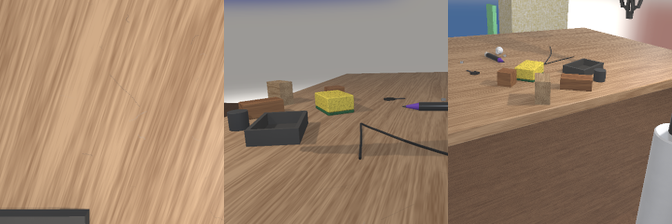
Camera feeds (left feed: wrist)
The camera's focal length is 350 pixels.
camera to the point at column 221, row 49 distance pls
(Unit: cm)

Estimated at 30.0 cm.

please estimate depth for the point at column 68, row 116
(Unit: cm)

Close to 31.1 cm.

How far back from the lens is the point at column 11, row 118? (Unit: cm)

The point at column 11, row 118 sits about 31.5 cm away.

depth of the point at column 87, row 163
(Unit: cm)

That's 30.8 cm.

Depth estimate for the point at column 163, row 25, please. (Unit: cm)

Close to 30.6 cm.

